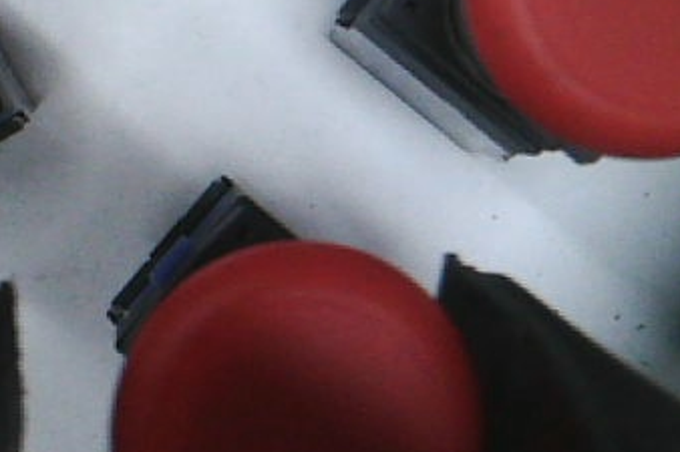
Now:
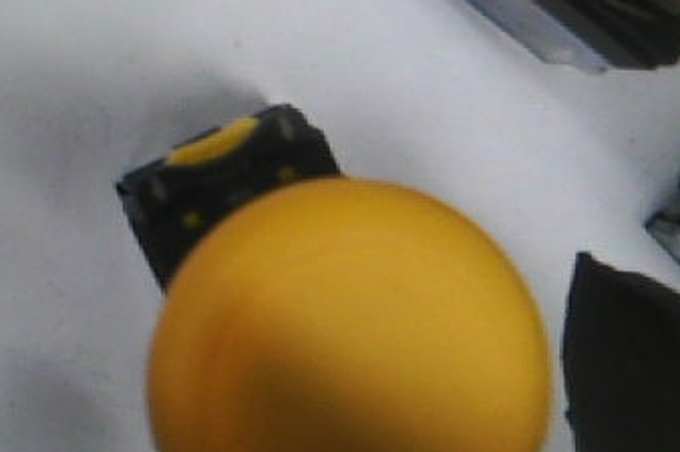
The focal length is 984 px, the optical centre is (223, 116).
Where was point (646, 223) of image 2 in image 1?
[330, 34]
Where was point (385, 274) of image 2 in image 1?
out of view
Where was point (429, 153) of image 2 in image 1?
out of view
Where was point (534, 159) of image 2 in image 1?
out of view
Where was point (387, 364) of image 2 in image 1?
out of view
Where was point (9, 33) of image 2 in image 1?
out of view
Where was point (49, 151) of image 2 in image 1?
out of view
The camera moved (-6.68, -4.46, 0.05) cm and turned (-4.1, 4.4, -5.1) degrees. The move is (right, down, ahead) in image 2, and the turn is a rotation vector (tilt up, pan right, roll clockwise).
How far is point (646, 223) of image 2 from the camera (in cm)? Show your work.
Same point in image 1: (330, 34)
Lens distortion: small
With the camera's turn undone = (330, 34) rotated by (4.1, -4.4, 5.1) degrees = (265, -30)
Disparity in x = 265 − 646 = -381 px
Pixels from centre = 265 − 223 = 42 px
Depth = (focal length × move right − pixels from centre × move ahead) / disparity = (984 × (-6.68) − 42 × 0.05) / (-381) = (-6573.12 − 2.1) / (-381) = -6575.22 / (-381) = 17.3 cm
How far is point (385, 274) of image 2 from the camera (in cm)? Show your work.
Same point in image 1: out of view, so can't triangulate
Depth by eye ≈ 9.0 cm
